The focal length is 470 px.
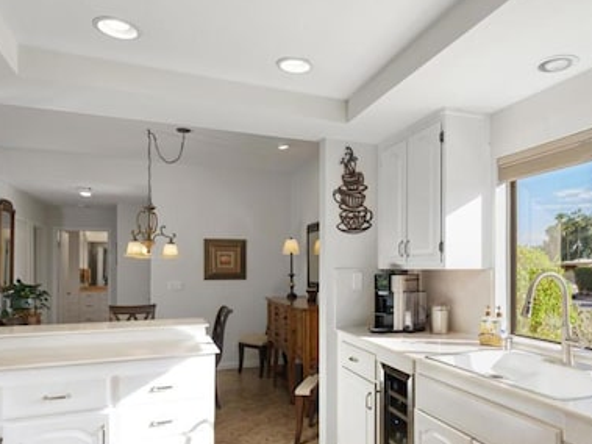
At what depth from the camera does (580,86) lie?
197cm

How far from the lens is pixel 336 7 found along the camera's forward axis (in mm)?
1844

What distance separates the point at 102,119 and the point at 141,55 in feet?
7.25

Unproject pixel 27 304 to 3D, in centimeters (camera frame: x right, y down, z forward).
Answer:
(-281, 90, 547)

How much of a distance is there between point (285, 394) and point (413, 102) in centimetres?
347

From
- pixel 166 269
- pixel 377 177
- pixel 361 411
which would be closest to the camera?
pixel 361 411

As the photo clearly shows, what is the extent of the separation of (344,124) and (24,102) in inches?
64.6

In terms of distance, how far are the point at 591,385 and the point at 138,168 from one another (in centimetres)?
559

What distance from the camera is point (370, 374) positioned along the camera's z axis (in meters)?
2.55

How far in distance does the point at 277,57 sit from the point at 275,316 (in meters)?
3.63

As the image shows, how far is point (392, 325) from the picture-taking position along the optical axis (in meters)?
2.83

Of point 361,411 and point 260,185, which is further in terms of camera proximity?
point 260,185

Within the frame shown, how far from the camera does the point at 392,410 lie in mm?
2319

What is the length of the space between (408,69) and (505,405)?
144 centimetres

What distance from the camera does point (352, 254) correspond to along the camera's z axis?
3.17m

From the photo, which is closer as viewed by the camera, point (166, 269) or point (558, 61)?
point (558, 61)

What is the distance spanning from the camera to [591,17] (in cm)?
150

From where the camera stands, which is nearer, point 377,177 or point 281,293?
point 377,177

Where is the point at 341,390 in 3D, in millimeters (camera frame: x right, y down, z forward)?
(296, 1085, 2970)

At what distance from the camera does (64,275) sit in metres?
9.04

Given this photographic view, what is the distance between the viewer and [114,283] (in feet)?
26.4

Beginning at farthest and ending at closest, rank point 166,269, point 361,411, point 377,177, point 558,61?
point 166,269 > point 377,177 > point 361,411 > point 558,61

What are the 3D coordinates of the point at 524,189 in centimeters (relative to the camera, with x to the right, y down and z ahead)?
(123, -18, 243)
